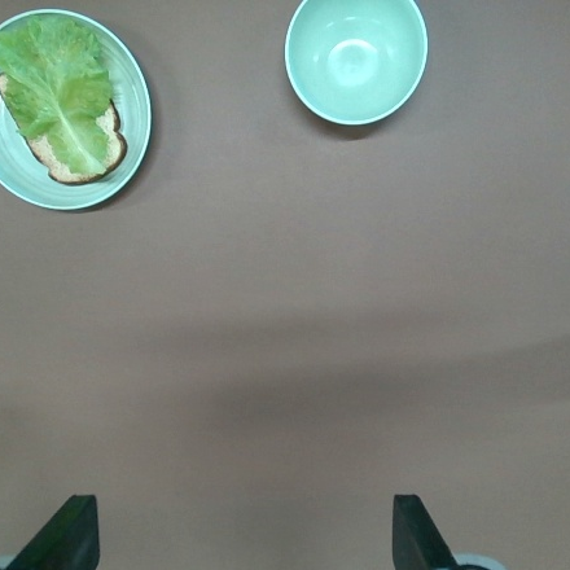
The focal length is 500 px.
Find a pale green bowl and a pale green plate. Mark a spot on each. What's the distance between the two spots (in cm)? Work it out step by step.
Pale green bowl: pixel (356, 52), depth ≈ 51.0 cm
Pale green plate: pixel (3, 149), depth ≈ 54.3 cm
Gap across the image ≈ 39.1 cm
Depth gap = 54.3 - 51.0 = 3.3 cm
Straight-line distance = √(gap across the image² + depth gap²) = √(39.1² + 3.3²) = 39.2 cm
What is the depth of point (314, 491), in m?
0.625
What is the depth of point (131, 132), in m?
0.540
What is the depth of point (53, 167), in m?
0.537
